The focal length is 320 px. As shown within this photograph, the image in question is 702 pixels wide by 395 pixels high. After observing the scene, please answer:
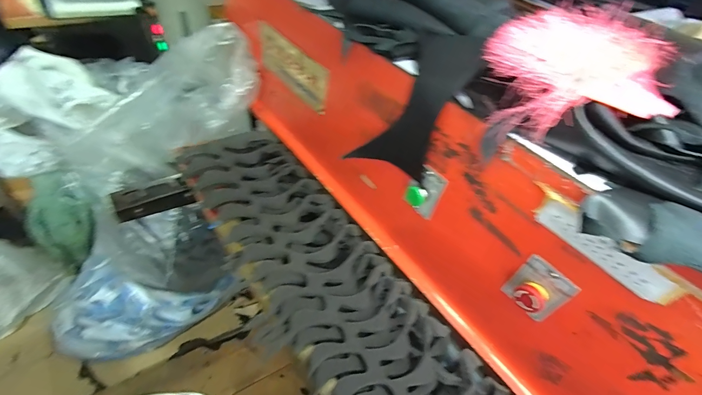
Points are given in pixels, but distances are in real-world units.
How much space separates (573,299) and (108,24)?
1.898 meters

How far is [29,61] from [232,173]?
1078 millimetres

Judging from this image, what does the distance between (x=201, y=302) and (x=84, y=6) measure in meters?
1.271

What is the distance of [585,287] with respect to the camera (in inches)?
15.10

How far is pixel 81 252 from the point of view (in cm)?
144.7

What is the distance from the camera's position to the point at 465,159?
17.59 inches

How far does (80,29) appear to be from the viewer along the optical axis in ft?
4.485

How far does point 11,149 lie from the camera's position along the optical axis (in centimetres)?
109.8

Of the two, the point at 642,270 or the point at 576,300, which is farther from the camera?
the point at 576,300

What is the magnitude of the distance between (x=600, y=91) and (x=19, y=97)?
5.605 ft

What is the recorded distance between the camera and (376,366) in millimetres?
485

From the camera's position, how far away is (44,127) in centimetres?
119.0

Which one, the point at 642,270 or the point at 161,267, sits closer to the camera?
the point at 642,270

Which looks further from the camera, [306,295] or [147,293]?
[147,293]

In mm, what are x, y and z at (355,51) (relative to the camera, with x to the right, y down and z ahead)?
(8, -247, 540)

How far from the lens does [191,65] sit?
901 mm

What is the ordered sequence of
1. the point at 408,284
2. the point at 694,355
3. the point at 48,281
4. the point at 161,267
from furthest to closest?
the point at 48,281
the point at 161,267
the point at 408,284
the point at 694,355

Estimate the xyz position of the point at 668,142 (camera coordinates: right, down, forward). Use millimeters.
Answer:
(360, -62, 361)

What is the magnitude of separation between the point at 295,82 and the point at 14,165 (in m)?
1.129

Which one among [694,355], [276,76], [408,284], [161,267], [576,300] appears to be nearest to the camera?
[694,355]

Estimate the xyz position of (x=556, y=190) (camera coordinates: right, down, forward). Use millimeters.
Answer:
(237, -8, 367)

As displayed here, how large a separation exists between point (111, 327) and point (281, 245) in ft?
3.047

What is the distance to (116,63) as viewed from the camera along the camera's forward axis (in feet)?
4.419
